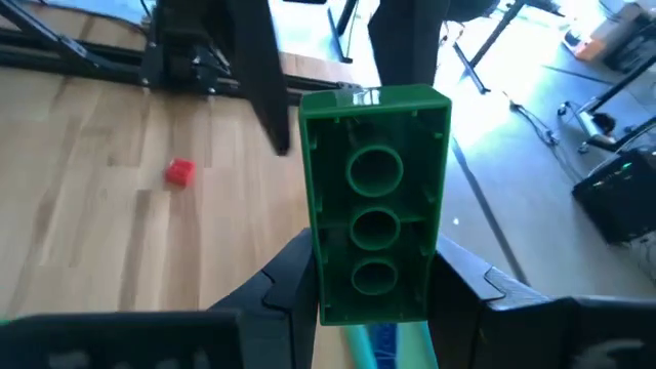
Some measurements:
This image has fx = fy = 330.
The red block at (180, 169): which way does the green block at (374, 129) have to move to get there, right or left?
left
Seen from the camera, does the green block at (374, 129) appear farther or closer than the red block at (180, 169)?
closer
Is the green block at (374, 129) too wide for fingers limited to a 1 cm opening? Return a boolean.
true
